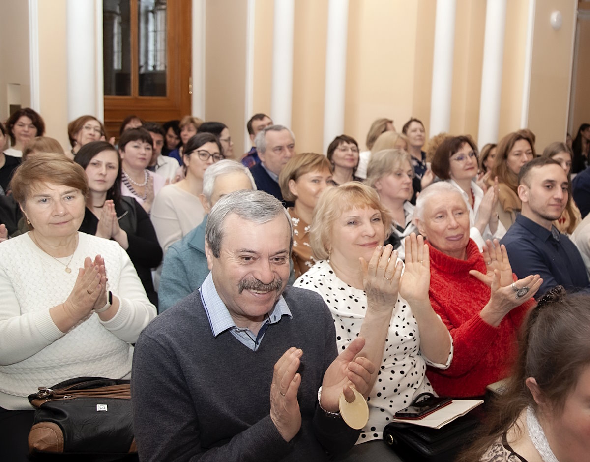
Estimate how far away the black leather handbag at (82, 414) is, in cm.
199.0
